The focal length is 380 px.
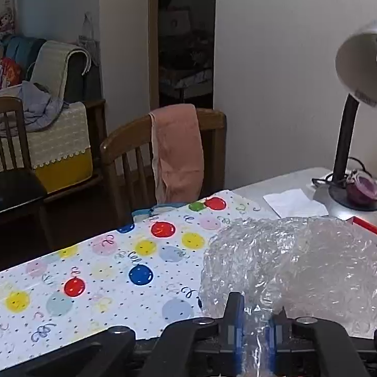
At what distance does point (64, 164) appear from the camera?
6.491ft

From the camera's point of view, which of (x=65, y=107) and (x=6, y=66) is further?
(x=6, y=66)

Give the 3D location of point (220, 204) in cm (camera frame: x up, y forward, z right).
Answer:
(-3.2, 76.6, 6.3)

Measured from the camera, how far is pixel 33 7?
3.064 meters

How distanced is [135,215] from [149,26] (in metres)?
1.365

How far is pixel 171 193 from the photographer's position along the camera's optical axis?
1237 mm

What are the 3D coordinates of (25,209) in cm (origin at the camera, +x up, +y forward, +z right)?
(-7.7, 148.3, -67.6)

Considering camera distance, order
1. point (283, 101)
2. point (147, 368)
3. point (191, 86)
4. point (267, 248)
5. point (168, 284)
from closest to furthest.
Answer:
point (147, 368) < point (267, 248) < point (168, 284) < point (283, 101) < point (191, 86)

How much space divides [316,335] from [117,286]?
0.518 meters

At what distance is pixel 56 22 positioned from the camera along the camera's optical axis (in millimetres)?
2556

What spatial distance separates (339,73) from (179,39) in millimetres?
3691

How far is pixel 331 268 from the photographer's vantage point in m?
0.161

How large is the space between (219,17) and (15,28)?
12.304ft

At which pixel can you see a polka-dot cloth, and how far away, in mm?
[52,294], 559 mm

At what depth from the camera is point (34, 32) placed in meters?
3.191

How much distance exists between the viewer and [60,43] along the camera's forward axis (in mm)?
2186

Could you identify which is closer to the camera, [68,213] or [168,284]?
[168,284]

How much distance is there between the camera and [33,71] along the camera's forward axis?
2.457 m
